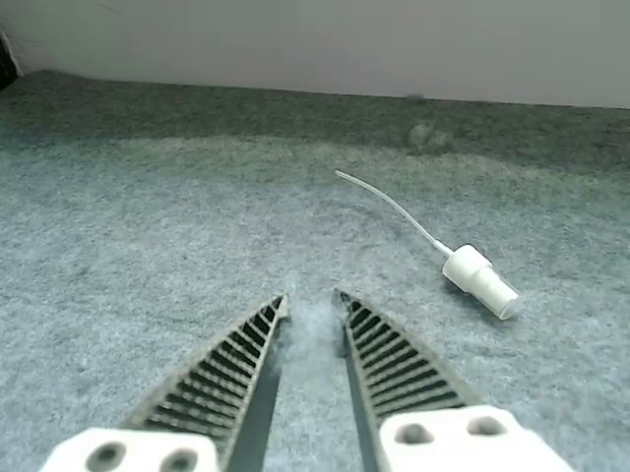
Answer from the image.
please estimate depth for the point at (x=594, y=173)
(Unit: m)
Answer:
Around 0.332 m.
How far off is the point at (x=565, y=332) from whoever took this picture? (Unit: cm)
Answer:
I'd say 23.4 cm.
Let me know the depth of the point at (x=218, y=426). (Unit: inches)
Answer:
Its depth is about 3.4 in.
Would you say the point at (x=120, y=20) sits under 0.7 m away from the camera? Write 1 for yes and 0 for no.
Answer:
1
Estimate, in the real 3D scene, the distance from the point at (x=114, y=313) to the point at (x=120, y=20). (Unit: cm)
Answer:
Just about 34.3 cm.
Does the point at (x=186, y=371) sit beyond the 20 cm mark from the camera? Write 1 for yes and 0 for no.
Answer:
0
